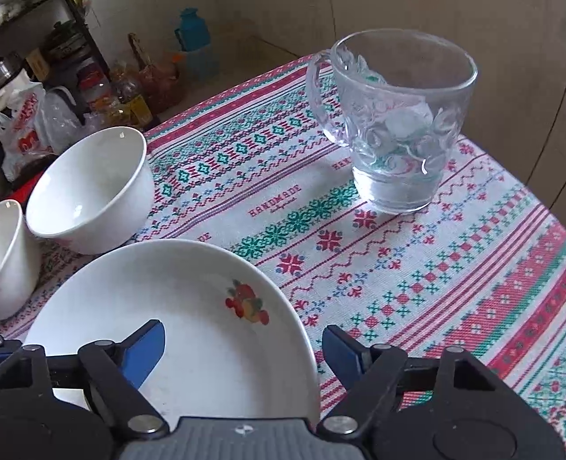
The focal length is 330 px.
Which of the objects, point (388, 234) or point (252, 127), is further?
point (252, 127)

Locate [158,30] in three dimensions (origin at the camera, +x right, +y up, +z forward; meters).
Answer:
(-0.578, 1.001, 1.338)

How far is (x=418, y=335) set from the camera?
0.159 meters

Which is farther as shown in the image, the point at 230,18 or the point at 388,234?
the point at 230,18

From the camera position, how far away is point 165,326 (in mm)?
161

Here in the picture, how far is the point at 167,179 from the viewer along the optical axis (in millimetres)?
262

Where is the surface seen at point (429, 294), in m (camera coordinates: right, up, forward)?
(0.083, -0.034, 0.171)

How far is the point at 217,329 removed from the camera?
0.164m

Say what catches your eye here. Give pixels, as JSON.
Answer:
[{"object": "glass mug", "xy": [397, 124]}]

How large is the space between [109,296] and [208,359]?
0.212ft

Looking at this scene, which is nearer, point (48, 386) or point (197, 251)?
point (48, 386)

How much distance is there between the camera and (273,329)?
0.487 ft

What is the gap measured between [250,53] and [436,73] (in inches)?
60.49

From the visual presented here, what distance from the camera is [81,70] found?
1.191 metres

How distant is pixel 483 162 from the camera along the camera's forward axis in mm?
221

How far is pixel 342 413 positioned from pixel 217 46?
160.0cm

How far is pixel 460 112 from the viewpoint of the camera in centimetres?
14.4

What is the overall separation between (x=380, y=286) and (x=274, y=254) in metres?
0.067
